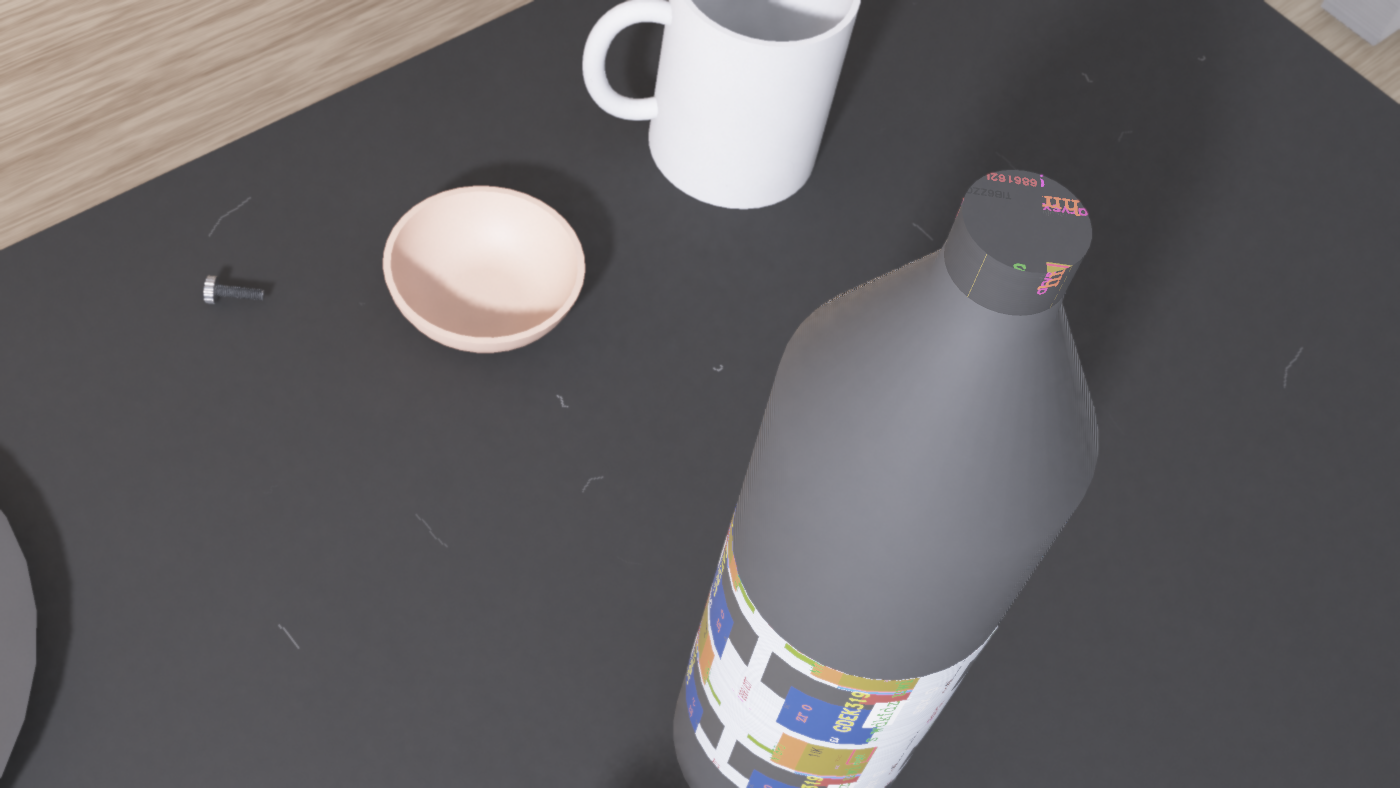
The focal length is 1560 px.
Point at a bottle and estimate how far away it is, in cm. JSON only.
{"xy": [895, 502], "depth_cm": 38.7}
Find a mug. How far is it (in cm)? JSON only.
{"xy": [732, 91], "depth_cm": 69.1}
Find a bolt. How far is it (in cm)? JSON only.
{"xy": [228, 291], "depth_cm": 67.9}
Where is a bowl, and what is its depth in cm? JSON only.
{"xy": [483, 268], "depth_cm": 70.9}
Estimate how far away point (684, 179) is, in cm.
74.9
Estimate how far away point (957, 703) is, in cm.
62.5
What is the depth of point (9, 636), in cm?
57.2
